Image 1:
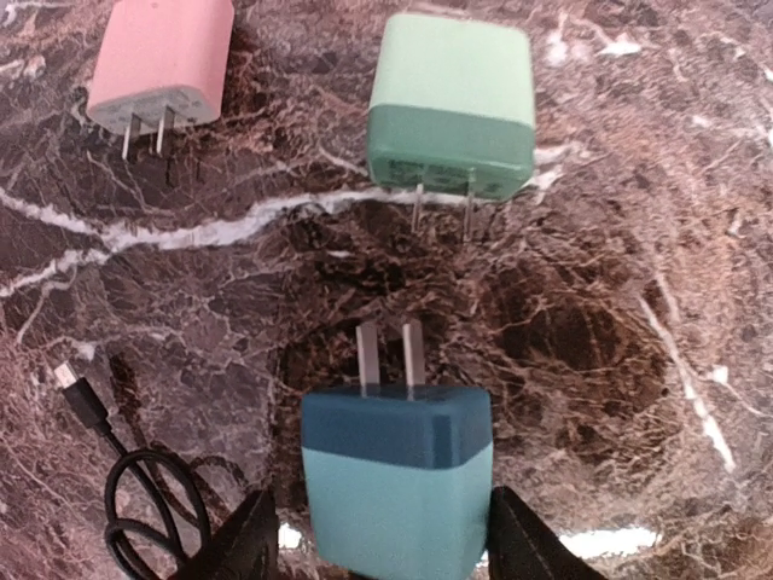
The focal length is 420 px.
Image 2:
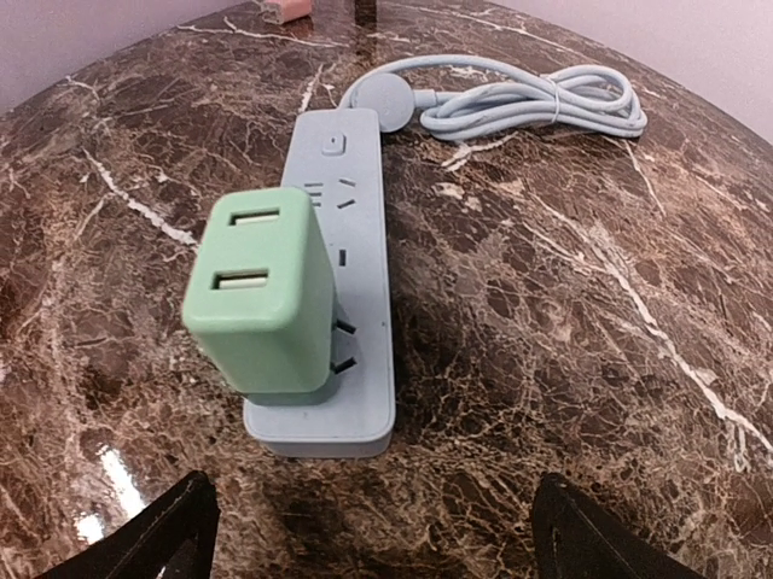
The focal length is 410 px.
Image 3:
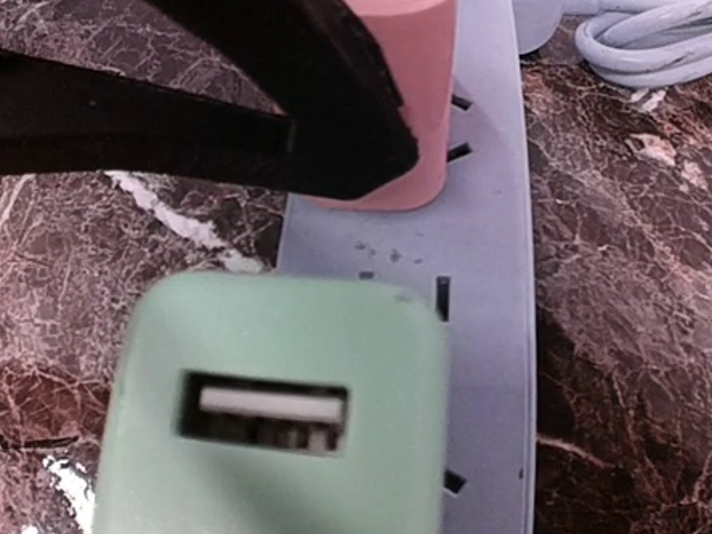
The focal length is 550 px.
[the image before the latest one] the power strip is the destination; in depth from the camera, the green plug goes farther
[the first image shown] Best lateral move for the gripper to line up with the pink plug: left.
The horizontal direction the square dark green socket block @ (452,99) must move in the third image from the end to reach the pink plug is left.
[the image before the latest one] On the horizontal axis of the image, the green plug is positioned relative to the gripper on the left.
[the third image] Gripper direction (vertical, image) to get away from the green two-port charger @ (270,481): down.
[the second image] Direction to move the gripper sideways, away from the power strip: right.
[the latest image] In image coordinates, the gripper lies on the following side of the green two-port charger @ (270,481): right.
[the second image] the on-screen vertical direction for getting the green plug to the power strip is up
